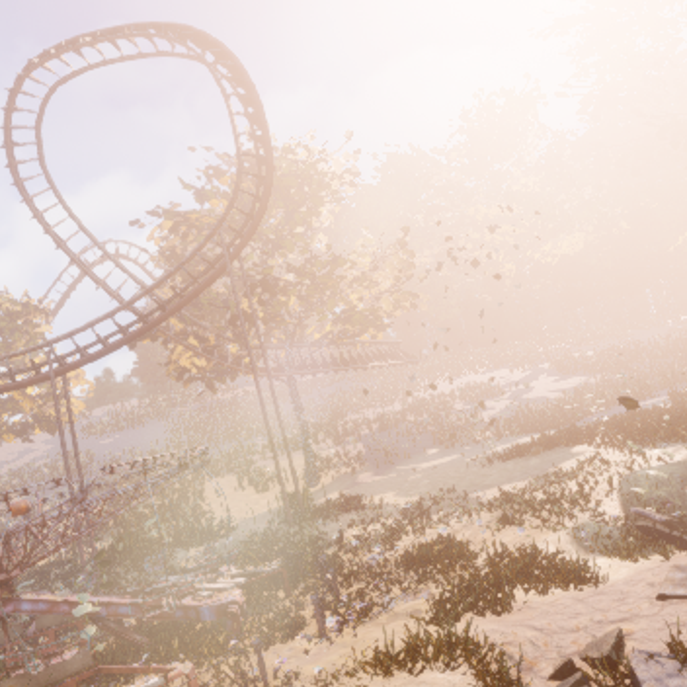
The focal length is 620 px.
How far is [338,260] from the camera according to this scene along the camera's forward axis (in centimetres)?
3220

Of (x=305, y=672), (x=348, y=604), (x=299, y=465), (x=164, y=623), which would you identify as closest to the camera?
(x=305, y=672)

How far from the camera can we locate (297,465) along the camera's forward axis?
41.7 meters

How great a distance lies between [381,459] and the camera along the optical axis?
38.1 m

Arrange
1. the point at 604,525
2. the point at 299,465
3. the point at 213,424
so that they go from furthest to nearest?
the point at 213,424
the point at 299,465
the point at 604,525

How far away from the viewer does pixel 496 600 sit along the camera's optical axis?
11.6m

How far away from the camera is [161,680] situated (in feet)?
32.1

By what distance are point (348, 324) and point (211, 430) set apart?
2670 cm

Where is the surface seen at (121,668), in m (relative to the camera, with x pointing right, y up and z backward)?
(-3.85, -5.56, -11.33)

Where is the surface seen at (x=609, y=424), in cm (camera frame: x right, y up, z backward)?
(1061, -311, -2544)

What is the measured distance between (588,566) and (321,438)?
3735cm

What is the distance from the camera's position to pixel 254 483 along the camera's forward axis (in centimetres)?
4008

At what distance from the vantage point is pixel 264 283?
3165cm

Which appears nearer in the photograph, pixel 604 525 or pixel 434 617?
pixel 434 617

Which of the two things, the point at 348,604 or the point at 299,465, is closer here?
the point at 348,604

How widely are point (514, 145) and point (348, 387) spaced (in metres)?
34.6

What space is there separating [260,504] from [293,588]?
18455 millimetres

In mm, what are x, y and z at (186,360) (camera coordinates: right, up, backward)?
(-8699, -774, -34597)

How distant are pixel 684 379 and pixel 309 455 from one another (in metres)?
24.8

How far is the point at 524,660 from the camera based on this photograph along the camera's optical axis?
8.94 m

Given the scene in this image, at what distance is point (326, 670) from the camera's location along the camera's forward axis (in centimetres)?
1041

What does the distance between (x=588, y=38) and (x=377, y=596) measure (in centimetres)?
6817

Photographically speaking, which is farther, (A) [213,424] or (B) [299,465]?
(A) [213,424]
